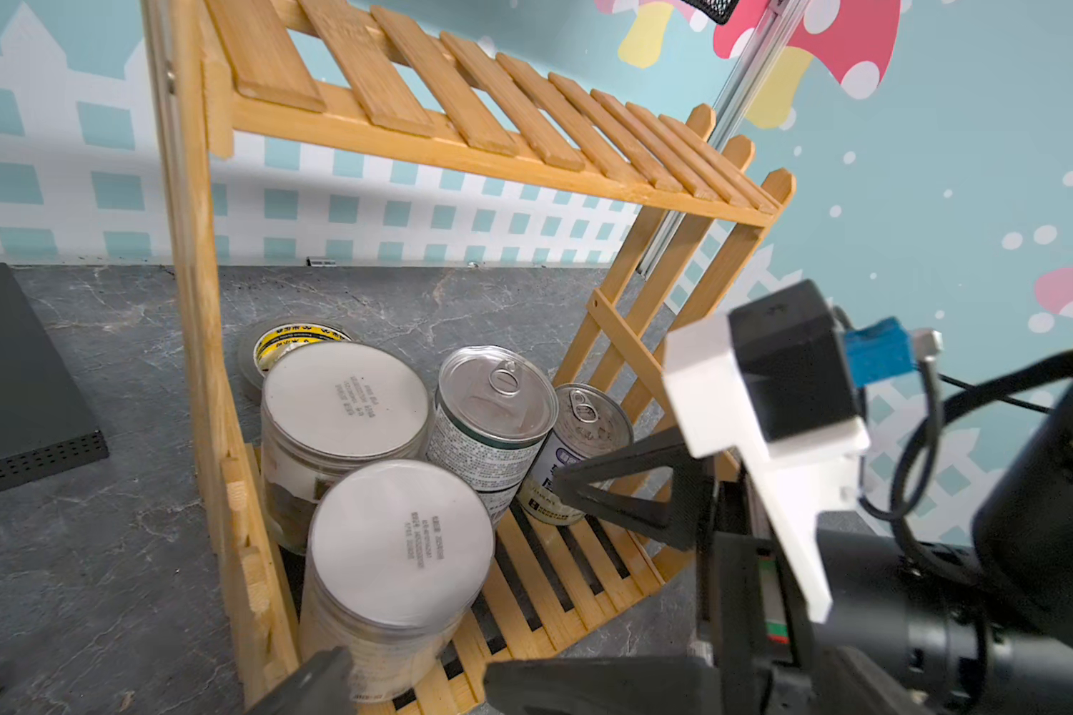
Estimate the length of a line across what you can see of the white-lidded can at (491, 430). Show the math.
Real size ≈ 6.5 cm
Edges: (436, 400), (535, 455)
Size in the image = √((535 − 436)² + (455 − 400)²) = 113 px
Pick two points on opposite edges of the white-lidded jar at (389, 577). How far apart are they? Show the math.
Real size ≈ 7.5 cm
Edges: (311, 530), (459, 620)
Size in the image = √((459 − 311)² + (620 − 530)²) = 173 px
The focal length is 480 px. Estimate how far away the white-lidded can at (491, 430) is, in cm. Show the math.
Depth = focal length × real size ÷ size in the image = 480 × 6.5 ÷ 113 = 27.6 cm
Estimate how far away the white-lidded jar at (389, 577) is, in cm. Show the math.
Depth = focal length × real size ÷ size in the image = 480 × 7.5 ÷ 173 = 20.8 cm
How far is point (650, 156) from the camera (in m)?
0.235
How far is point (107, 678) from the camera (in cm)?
24.0
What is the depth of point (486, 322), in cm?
57.2
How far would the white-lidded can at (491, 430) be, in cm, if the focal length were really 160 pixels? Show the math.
Depth = focal length × real size ÷ size in the image = 160 × 6.5 ÷ 113 = 9.2 cm
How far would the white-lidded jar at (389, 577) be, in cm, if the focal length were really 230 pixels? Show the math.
Depth = focal length × real size ÷ size in the image = 230 × 7.5 ÷ 173 = 10.0 cm
